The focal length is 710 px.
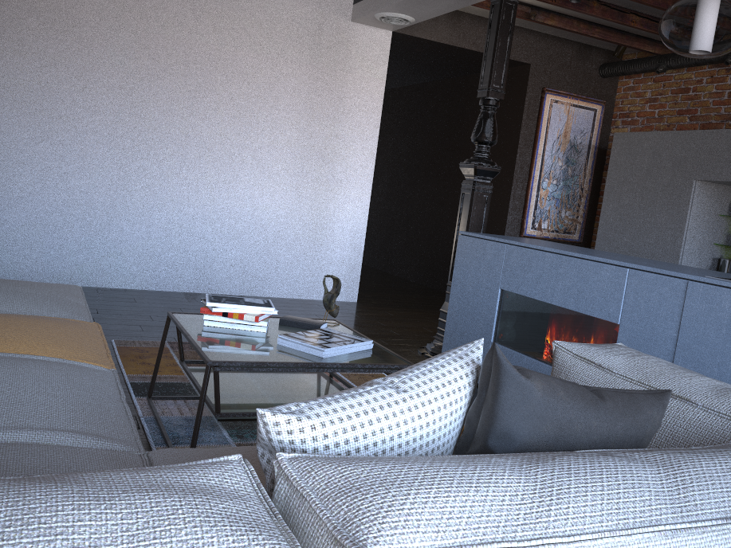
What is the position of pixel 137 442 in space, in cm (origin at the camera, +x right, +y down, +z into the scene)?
(-53, 39, 163)

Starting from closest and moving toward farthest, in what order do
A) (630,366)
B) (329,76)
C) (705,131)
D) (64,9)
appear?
(630,366) < (64,9) < (705,131) < (329,76)

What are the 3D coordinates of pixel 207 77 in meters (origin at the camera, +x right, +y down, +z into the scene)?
(-1.25, -1.56, 5.58)

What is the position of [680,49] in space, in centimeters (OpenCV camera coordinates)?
(134, -96, 304)

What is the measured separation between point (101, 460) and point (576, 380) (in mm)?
1194

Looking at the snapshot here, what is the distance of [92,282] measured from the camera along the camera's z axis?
5462 mm

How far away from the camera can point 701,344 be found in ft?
8.91

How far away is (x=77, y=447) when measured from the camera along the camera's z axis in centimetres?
149

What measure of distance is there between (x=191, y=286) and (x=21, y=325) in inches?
137

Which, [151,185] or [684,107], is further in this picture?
[684,107]

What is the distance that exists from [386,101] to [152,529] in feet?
30.6

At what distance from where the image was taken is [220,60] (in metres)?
5.60

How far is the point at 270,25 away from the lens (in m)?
5.73

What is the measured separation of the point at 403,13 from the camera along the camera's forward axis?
554cm

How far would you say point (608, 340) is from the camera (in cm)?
317

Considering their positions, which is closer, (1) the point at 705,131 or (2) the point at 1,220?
(2) the point at 1,220

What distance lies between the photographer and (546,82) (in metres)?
6.93

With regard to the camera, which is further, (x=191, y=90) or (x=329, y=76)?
(x=329, y=76)

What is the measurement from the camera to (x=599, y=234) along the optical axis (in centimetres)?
642

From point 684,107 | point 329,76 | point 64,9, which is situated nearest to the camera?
point 64,9

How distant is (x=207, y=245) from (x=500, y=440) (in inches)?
194

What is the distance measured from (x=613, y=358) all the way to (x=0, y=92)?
4.76 metres

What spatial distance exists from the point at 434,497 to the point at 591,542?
196 millimetres
